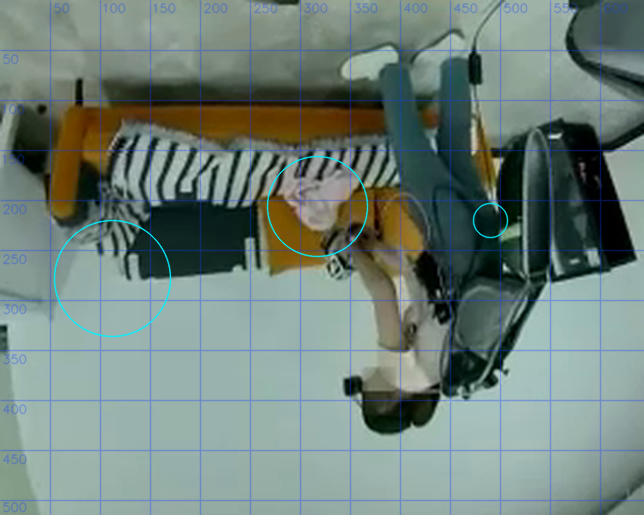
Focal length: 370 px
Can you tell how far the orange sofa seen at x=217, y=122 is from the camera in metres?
1.27 meters.
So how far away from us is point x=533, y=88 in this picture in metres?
1.59 meters.
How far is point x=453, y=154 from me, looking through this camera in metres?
1.14 meters.
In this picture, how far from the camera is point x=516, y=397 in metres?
1.99 meters.
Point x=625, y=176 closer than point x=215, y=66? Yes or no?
No.
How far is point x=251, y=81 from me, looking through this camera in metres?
1.42 meters.
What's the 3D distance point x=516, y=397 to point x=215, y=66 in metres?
2.30 meters.
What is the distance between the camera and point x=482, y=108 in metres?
1.78 meters.
